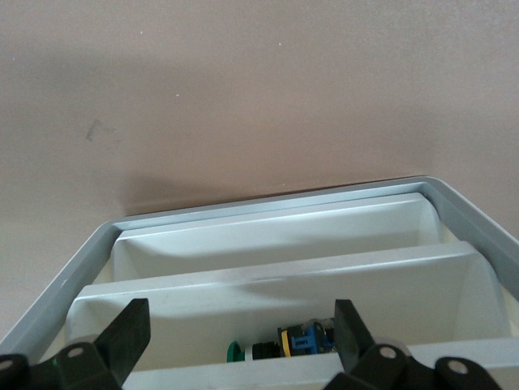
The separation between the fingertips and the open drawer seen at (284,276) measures 39 millimeters.
